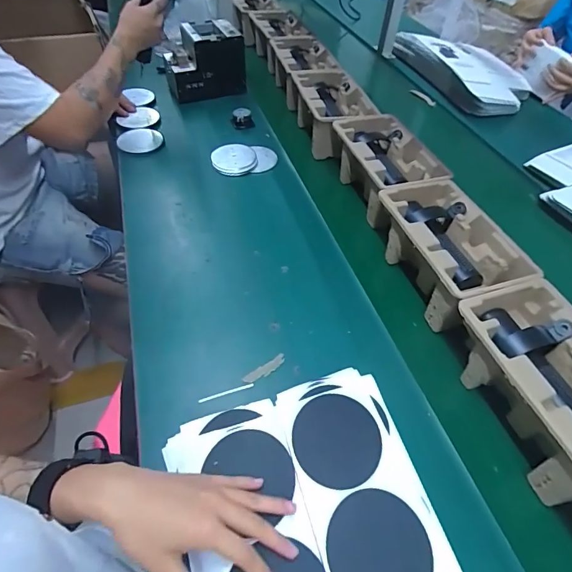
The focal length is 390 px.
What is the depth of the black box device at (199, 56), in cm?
102.3
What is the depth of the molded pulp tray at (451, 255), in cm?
62.9
